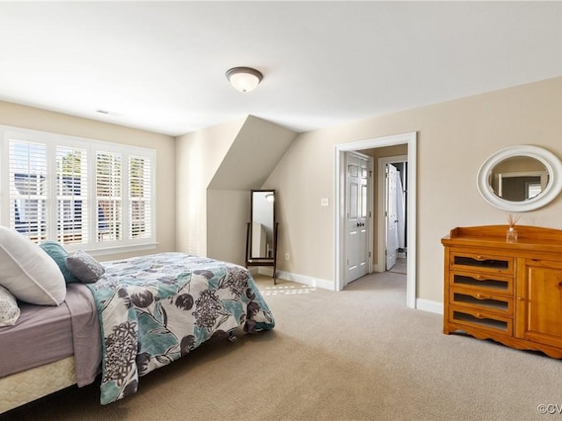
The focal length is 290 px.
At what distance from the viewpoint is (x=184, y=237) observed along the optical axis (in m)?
4.88

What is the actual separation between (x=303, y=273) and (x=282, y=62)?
10.3ft

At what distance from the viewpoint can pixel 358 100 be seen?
3178 millimetres

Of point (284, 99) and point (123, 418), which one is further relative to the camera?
point (284, 99)

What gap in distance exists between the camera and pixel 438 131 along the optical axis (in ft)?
10.6

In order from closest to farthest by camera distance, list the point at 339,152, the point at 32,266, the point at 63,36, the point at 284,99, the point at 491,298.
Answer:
the point at 32,266, the point at 63,36, the point at 491,298, the point at 284,99, the point at 339,152

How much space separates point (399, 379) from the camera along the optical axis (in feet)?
6.58

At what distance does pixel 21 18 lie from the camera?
1.84 meters

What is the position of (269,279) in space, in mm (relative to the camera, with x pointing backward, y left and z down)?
(-4806, 189, 1150)

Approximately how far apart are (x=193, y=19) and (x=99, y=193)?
3.19 m

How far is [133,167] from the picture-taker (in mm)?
4485

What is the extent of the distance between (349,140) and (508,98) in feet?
5.67

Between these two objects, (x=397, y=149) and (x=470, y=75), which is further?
(x=397, y=149)

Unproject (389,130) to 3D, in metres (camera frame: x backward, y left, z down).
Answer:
(-3.59, -1.36, -1.00)

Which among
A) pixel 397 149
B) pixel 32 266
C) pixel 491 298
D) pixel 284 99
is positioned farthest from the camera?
pixel 397 149

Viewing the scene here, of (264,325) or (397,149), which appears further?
(397,149)

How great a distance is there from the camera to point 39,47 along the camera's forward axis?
2.18 m

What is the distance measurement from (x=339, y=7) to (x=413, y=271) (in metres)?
2.82

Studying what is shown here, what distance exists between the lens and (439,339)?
8.57 feet

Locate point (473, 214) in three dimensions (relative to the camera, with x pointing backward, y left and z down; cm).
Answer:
(-300, -202, 5)

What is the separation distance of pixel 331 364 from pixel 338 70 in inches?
95.7

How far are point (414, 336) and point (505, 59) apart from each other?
248cm

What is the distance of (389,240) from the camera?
5.49 metres
